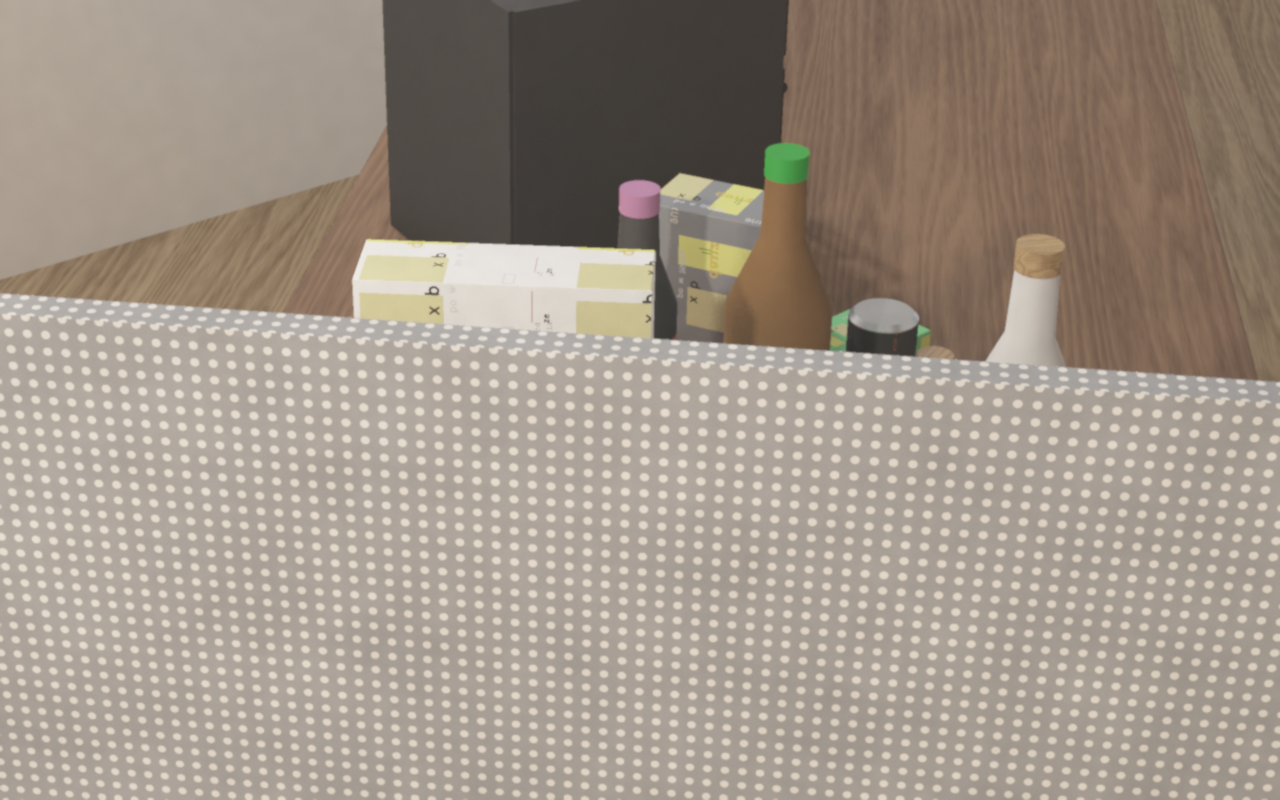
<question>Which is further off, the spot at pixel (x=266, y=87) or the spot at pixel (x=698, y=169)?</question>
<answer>spot at pixel (x=266, y=87)</answer>
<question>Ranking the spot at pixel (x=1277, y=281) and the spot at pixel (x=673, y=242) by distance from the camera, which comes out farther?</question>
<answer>spot at pixel (x=1277, y=281)</answer>
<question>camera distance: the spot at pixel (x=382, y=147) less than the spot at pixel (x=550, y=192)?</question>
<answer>No.</answer>
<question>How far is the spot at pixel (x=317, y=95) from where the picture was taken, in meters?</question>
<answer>4.1</answer>
